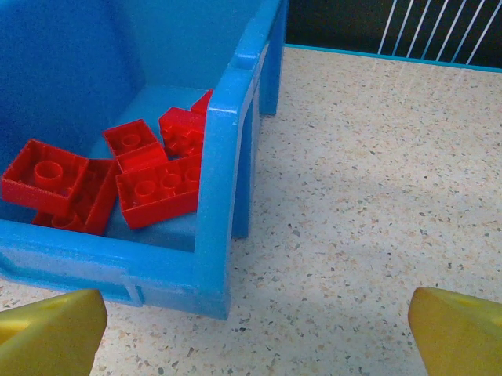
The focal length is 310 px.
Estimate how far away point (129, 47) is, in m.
0.272
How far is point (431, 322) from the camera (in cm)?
8.3
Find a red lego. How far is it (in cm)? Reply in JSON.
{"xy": [158, 193], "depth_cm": 19.1}
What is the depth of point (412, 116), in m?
0.291
